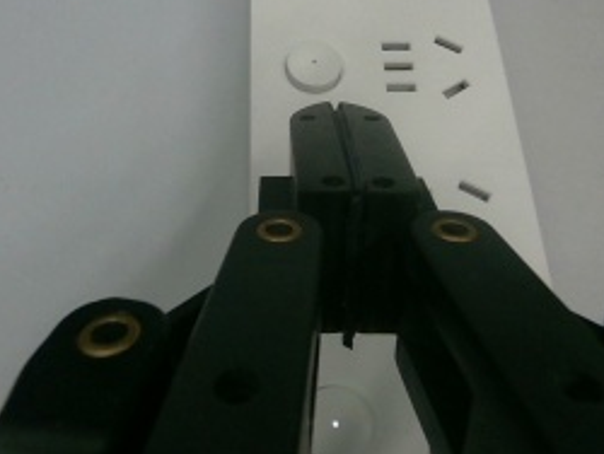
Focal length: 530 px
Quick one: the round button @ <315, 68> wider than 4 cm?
No
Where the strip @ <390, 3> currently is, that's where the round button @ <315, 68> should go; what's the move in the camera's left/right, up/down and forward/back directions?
2.2 cm to the right / 2.1 cm up / 1.1 cm forward
